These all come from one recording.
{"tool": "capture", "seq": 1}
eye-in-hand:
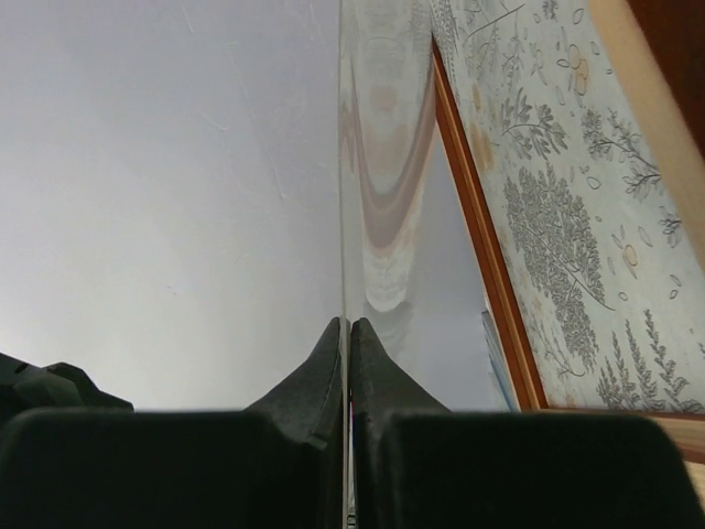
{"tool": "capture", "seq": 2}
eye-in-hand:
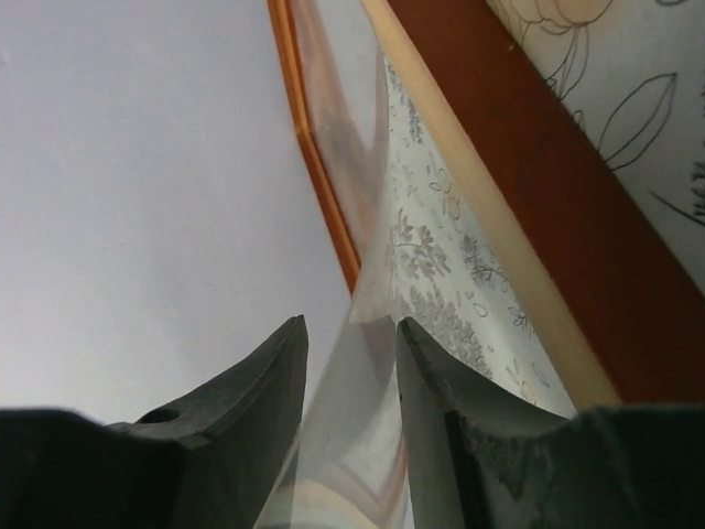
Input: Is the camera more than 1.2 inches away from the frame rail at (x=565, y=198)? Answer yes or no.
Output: yes
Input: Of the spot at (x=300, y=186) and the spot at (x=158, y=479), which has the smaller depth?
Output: spot at (x=158, y=479)
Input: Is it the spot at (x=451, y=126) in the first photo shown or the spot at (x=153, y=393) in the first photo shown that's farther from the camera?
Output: spot at (x=153, y=393) in the first photo shown
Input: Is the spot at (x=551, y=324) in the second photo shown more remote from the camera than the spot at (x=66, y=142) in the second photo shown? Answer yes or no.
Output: no
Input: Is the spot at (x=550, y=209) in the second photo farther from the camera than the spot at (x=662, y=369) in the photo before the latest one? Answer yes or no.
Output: no
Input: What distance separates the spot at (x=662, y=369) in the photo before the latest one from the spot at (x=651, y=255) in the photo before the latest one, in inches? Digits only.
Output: 1.6
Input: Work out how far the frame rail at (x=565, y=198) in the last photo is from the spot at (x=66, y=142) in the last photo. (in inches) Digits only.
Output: 21.2
